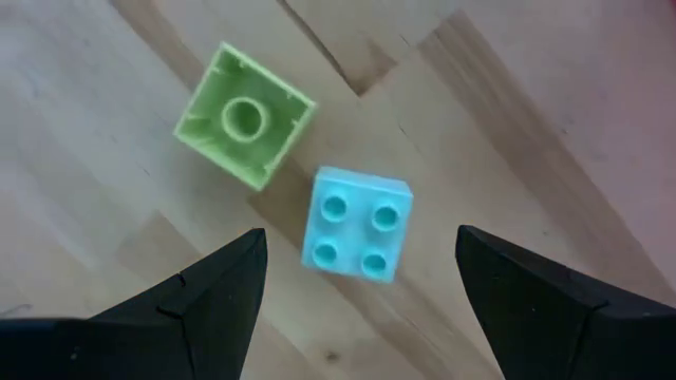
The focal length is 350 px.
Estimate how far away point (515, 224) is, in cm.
12.7
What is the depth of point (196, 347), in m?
0.062
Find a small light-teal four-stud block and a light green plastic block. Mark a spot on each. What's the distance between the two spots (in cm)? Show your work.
Small light-teal four-stud block: pixel (362, 202), depth ≈ 10.9 cm
Light green plastic block: pixel (245, 119), depth ≈ 10.7 cm
Gap across the image ≈ 4.5 cm
Depth gap = 10.9 - 10.7 = 0.2 cm
Total distance = √(gap across the image² + depth gap²) = √(4.5² + 0.2²) = 4.5 cm
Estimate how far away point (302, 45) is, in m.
0.117
